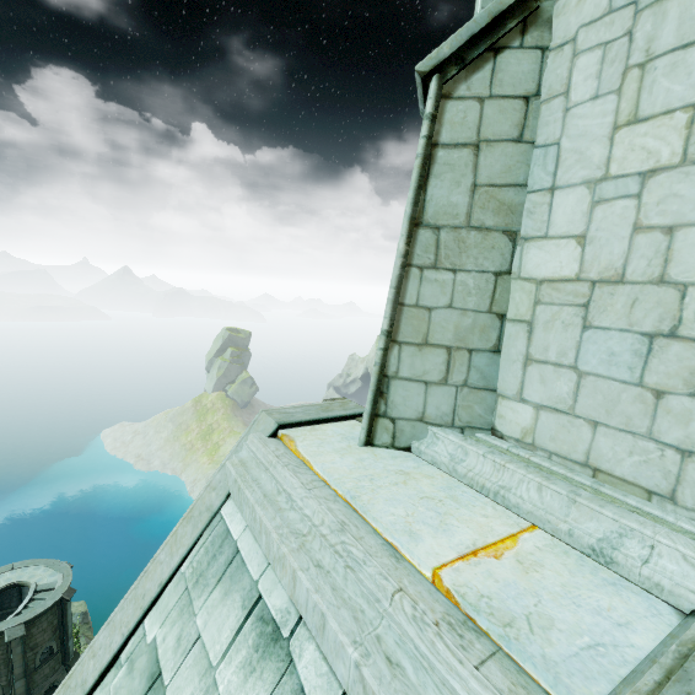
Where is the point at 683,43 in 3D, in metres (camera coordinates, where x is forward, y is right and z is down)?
(2.48, 2.09, -1.88)

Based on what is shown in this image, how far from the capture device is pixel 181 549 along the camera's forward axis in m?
4.08

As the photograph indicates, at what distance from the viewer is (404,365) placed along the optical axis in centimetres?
382

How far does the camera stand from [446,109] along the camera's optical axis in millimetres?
3463

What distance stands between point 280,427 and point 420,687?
2.79 m

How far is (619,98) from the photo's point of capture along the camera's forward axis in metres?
2.78

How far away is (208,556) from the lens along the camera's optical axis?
3764mm

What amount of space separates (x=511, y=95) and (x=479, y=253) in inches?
50.6

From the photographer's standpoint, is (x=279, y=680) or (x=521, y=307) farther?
(x=521, y=307)

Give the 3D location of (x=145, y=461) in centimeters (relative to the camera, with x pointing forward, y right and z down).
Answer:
(7725, -3979, 2254)

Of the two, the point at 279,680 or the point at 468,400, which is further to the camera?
the point at 468,400

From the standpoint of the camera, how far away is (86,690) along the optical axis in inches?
146

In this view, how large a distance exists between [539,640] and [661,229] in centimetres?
256

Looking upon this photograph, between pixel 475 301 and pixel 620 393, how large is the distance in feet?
4.48

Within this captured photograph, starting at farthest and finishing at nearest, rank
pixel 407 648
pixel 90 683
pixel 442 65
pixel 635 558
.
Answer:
pixel 90 683
pixel 442 65
pixel 635 558
pixel 407 648

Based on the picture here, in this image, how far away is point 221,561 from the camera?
11.7 feet

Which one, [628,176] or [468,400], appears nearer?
[628,176]

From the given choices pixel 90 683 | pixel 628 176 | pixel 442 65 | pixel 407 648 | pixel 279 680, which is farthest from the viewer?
pixel 90 683

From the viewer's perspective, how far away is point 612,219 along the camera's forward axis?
2.82 meters

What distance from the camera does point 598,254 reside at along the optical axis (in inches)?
114

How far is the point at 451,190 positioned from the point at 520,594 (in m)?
3.10

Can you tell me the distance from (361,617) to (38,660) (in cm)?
3663

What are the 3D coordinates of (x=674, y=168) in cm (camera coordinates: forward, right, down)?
(251, 208, -113)
